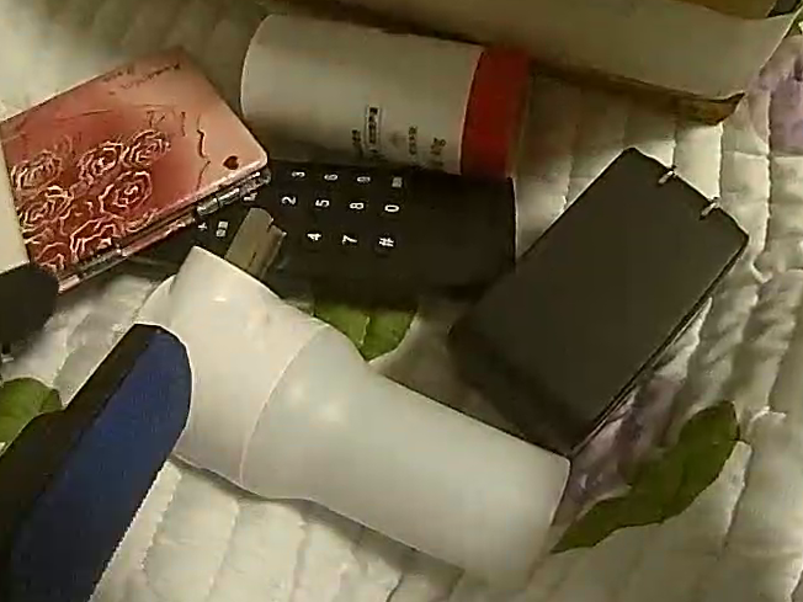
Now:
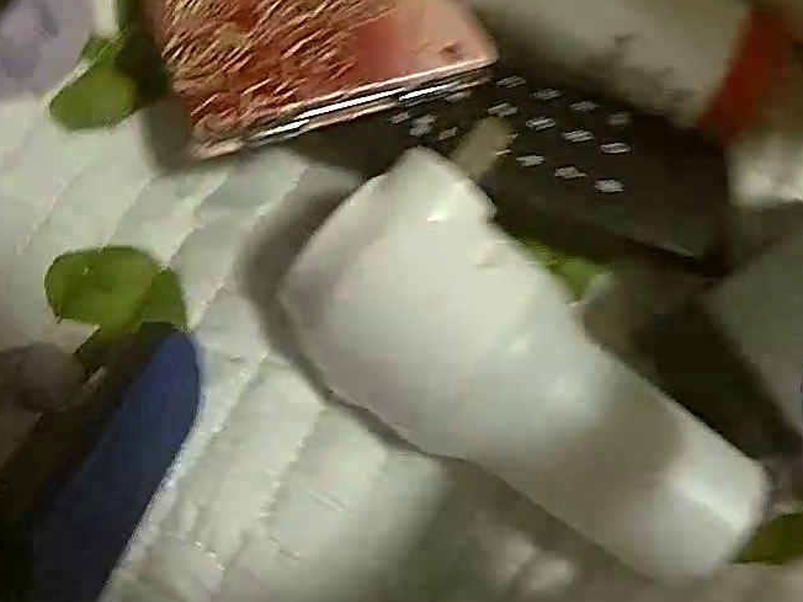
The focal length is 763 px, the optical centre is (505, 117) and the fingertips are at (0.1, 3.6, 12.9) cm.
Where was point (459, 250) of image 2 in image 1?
[235, 323]
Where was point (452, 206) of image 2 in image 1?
[228, 291]
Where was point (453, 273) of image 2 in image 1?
[235, 347]
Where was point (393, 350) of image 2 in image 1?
[209, 419]
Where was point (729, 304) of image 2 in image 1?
[494, 320]
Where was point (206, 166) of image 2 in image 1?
[70, 302]
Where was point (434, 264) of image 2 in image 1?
[219, 342]
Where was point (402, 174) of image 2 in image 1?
[183, 274]
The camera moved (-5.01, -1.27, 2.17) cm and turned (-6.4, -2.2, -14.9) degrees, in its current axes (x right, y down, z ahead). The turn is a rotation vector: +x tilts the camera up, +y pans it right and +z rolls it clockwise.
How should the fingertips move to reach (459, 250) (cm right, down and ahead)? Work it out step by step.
In image 1: (235, 323)
Lens distortion: too large to triangulate
Depth by eye ≈ 13.4 cm
Right of the camera = (x − centre x) × depth / focal length = (459 − 505) × 13.4 / 763 = -0.8 cm
Down from the camera = (y − centre y) × depth / focal length = (250 − 117) × 13.4 / 763 = 2.3 cm
From the fingertips = (right, down, depth) − fingertips = (-0.8, 2.3, 13.4) − (0.1, 3.6, 12.9) = (-0.9, -1.3, 0.5) cm
Between the fingers? maybe
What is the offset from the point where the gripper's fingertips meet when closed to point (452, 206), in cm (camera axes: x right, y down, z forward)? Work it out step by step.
In image 1: (228, 291)
Lens distortion: too large to triangulate
Depth by eye ≈ 13.9 cm
Right of the camera = (x − centre x) × depth / focal length = (452 − 505) × 13.9 / 763 = -1.0 cm
Down from the camera = (y − centre y) × depth / focal length = (206 − 117) × 13.9 / 763 = 1.6 cm
From the fingertips = (right, down, depth) − fingertips = (-1.0, 1.6, 13.9) − (0.1, 3.6, 12.9) = (-1.1, -2.0, 1.0) cm
Between the fingers? maybe
